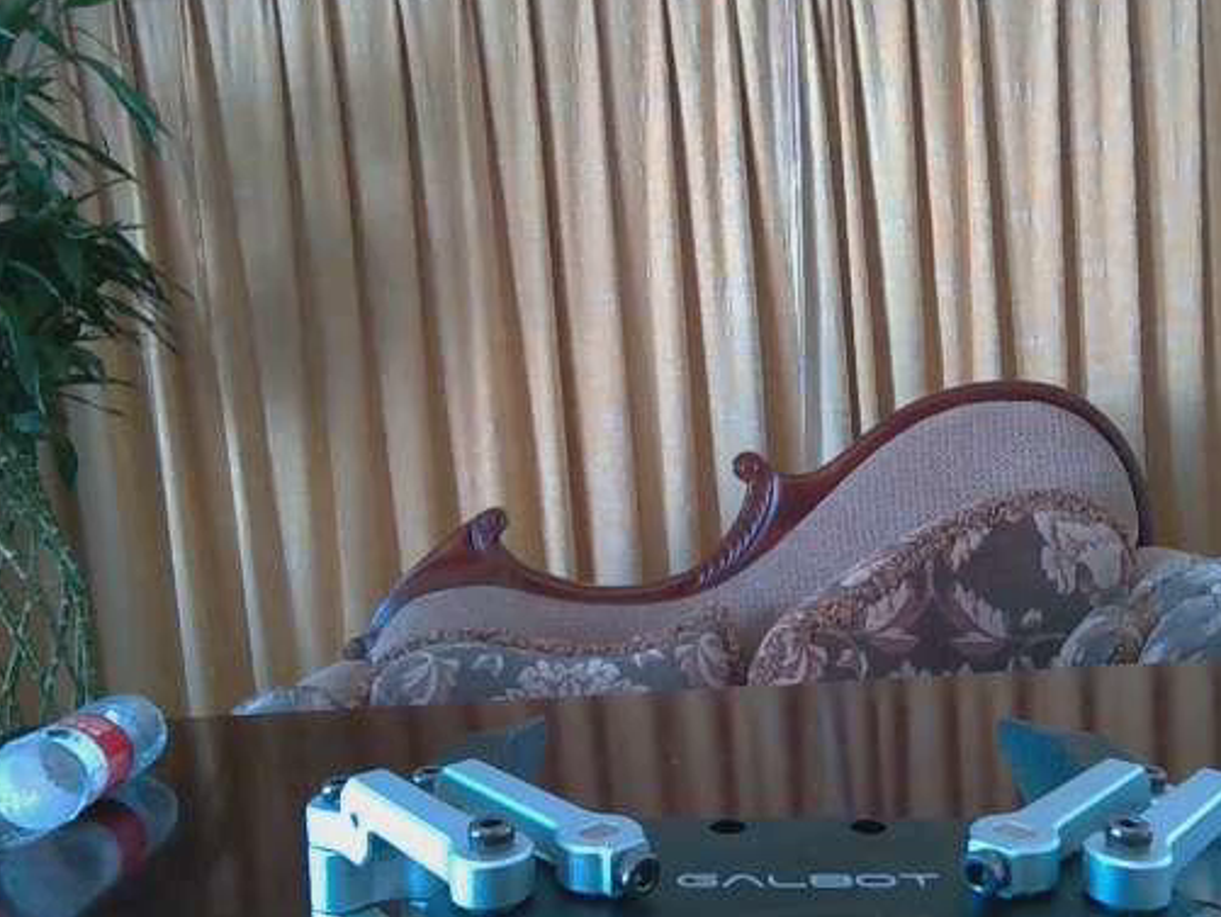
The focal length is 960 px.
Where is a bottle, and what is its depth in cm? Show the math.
Pixel: (40, 779)
Opposite edges: (35, 733), (75, 814)
Size in pixels = sqrt((75 - 35)^2 + (814 - 733)^2) = 90 px
Actual size: about 5.9 cm
Distance = focal length * actual size / size in pixels = 960 * 5.9 / 90 = 62.9 cm
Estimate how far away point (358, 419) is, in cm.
258.1
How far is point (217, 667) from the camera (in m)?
2.631
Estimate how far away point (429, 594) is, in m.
2.027
